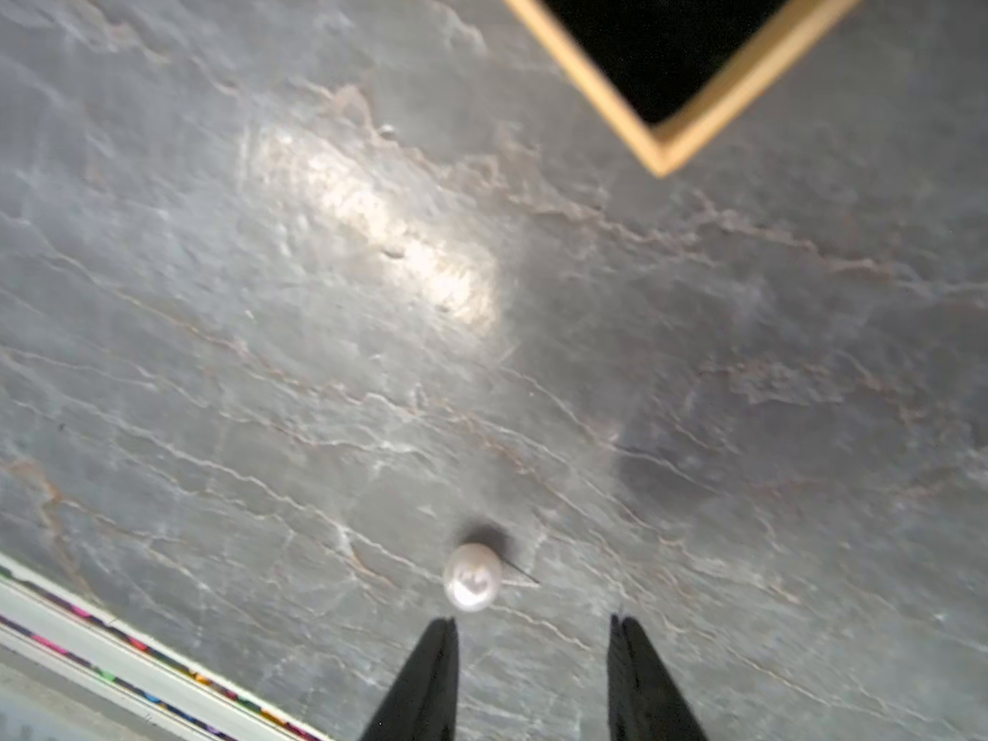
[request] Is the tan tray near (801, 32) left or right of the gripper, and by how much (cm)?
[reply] About 2.3 centimetres to the right.
